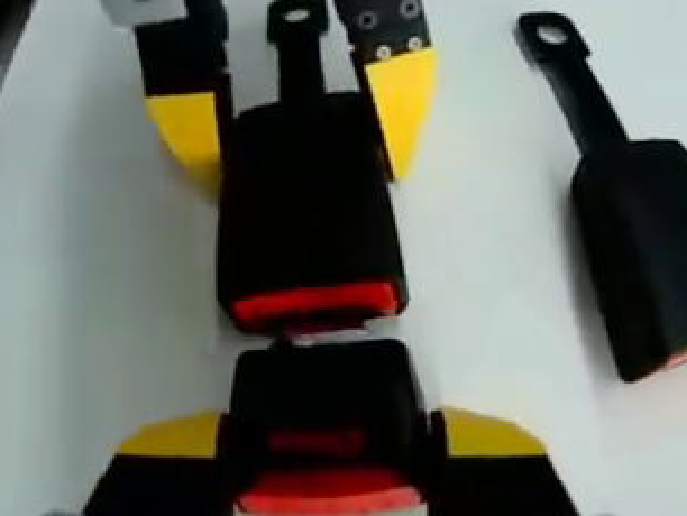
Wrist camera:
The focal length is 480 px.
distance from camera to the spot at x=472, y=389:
0.133m.
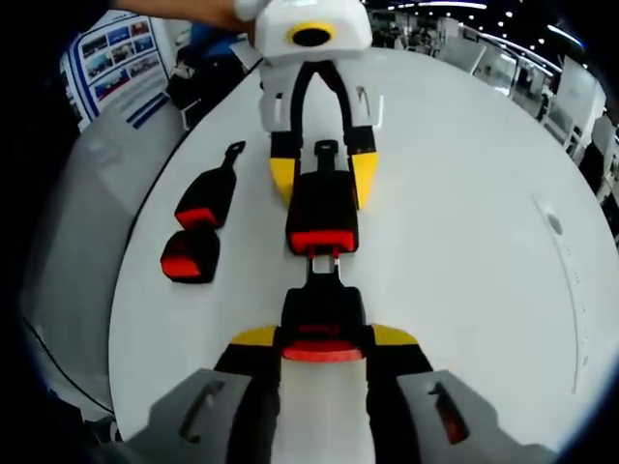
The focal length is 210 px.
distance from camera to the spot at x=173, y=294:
0.153m.
